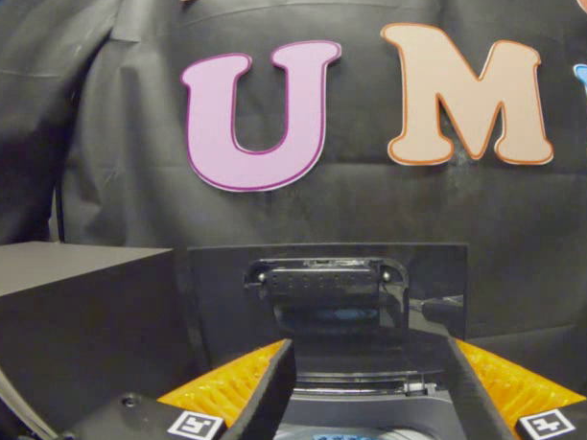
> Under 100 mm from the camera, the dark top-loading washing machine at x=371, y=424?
No.
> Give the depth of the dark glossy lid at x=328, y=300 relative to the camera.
Roughly 341 mm.
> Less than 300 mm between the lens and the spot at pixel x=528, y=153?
No.
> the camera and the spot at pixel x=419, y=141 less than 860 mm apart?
Yes.
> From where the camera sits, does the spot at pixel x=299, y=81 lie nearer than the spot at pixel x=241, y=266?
No.
